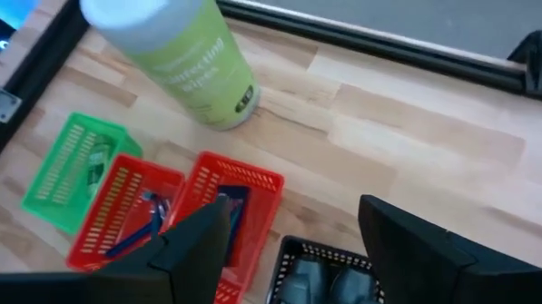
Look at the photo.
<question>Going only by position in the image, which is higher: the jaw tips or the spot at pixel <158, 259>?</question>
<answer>the jaw tips</answer>
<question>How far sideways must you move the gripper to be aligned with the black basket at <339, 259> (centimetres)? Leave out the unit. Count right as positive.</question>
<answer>5.8</answer>
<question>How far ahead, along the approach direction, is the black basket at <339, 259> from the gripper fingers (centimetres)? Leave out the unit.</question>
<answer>15.3</answer>
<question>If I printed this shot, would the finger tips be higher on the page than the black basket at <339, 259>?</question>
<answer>yes</answer>
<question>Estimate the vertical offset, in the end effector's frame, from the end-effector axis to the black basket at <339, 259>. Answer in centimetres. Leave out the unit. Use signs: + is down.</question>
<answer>14.4</answer>
